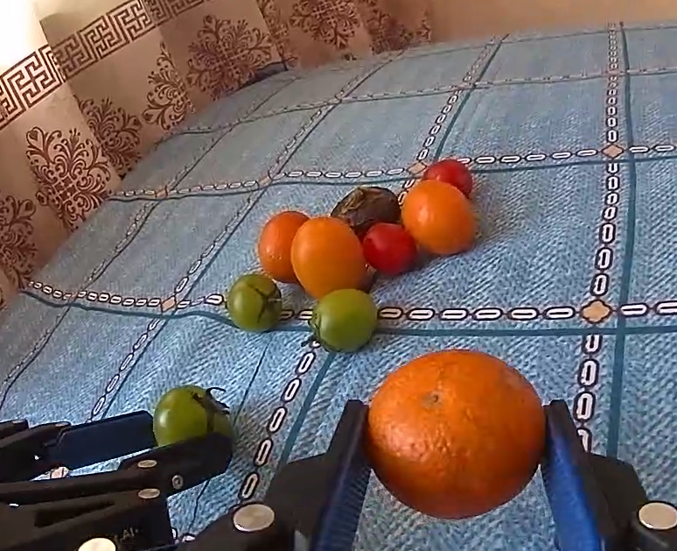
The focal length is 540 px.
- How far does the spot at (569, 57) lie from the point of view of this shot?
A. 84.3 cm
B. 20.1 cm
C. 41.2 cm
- C
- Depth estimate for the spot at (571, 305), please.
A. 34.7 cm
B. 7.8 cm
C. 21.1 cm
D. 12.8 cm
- C
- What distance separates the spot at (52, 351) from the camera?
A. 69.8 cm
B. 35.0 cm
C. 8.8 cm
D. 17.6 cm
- B
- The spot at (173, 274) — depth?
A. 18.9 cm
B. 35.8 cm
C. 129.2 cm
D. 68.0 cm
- B
